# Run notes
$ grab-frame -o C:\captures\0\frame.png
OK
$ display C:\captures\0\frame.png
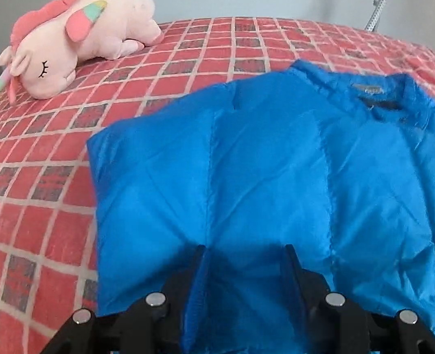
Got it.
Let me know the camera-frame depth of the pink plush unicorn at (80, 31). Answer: 11.5 inches
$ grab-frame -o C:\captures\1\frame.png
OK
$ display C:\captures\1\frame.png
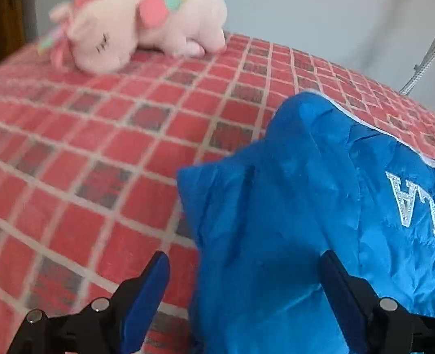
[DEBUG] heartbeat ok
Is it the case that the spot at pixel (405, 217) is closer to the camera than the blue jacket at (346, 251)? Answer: no
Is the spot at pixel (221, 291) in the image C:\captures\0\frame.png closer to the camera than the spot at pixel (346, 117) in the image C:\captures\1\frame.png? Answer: yes
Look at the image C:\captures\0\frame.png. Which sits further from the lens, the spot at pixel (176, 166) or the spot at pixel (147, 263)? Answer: the spot at pixel (176, 166)
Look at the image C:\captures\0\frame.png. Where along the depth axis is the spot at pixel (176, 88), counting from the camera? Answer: 11.4 inches
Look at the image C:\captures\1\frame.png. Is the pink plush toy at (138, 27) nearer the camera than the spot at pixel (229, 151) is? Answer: no
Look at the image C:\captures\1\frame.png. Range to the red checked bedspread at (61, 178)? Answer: 7.9 inches
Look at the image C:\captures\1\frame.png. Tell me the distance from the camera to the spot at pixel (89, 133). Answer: 9.6 inches
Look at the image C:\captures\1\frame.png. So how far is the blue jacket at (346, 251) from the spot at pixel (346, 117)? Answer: 5.9 inches
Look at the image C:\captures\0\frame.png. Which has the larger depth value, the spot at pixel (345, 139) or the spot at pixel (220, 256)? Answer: the spot at pixel (345, 139)
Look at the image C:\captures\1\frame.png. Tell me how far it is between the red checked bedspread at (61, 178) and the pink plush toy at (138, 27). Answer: 9.7 inches
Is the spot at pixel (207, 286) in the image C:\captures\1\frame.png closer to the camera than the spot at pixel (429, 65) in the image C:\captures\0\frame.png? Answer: yes
